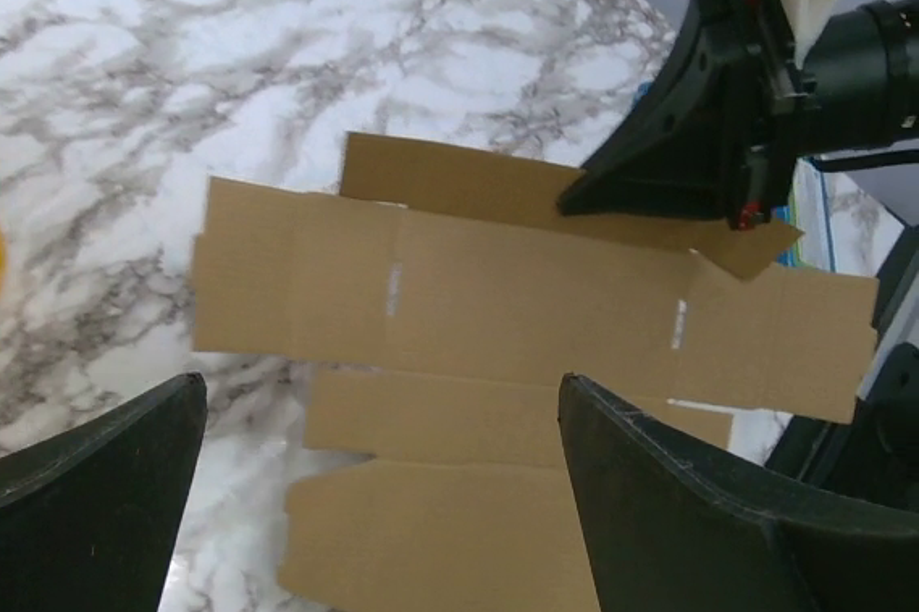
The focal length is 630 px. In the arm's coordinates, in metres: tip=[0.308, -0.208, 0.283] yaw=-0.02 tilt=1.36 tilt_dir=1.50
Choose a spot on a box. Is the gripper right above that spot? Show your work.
Box: pixel (446, 297)
Where the gripper would land: (295, 528)
Gap right in the image ≈ 0.068 m
Gap up in the image ≈ 0.115 m
Image right, in the arm's axes = (cos(yaw), sin(yaw)) = (cos(-0.02), sin(-0.02)) = (1.000, -0.020)
Image up, in the arm's axes = (-sin(yaw), cos(yaw)) = (0.020, 1.000)
Move = gap right × image right + gap up × image up = 0.068 × (1.000, -0.020) + 0.115 × (0.020, 1.000) = (0.070, 0.114) m
Target = tip + move = (0.308, -0.208) + (0.070, 0.114) = (0.378, -0.094) m
Distance to move = √(0.070² + 0.114²) = 0.134 m
Lined up (within 0.02 m)? 0.134 ≥ 0.02, so no
